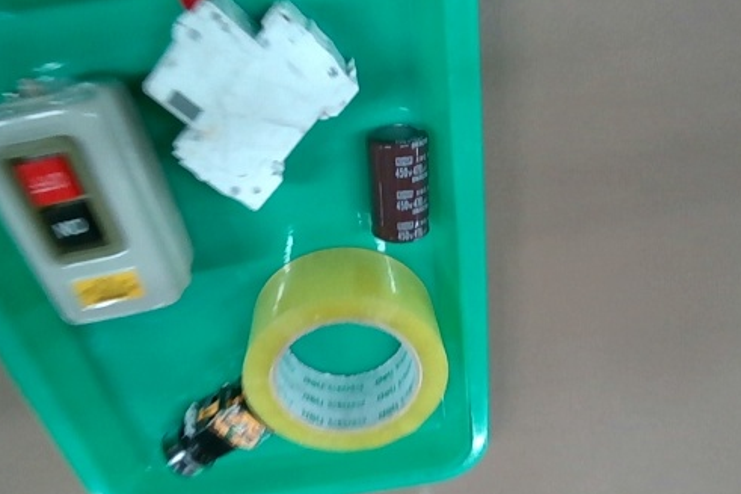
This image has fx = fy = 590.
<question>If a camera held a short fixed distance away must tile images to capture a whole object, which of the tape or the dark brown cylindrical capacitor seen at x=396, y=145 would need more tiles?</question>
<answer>The tape</answer>
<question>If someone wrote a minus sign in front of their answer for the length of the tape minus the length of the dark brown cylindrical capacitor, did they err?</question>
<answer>Yes</answer>
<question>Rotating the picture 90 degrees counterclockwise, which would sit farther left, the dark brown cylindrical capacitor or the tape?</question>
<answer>The dark brown cylindrical capacitor</answer>
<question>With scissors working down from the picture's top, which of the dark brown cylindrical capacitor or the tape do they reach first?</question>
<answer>The dark brown cylindrical capacitor</answer>
